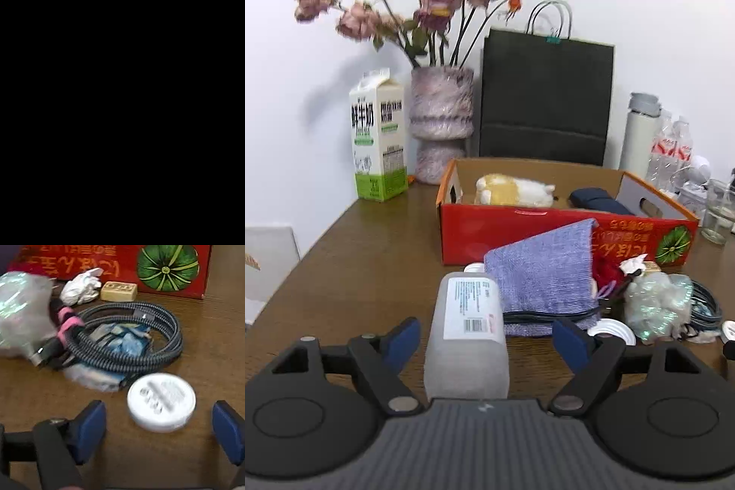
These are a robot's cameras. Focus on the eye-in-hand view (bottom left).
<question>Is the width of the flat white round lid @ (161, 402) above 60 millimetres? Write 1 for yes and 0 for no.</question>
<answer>0</answer>
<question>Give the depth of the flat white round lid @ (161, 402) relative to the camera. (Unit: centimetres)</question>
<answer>Roughly 17.3 centimetres from the viewpoint.</answer>
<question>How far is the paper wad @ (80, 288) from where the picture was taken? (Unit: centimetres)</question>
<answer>Depth: 26.2 centimetres.</answer>
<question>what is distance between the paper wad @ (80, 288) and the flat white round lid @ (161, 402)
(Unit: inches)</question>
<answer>Close to 5.6 inches.</answer>
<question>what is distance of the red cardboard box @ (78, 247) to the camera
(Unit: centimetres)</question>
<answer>Depth: 27.5 centimetres.</answer>
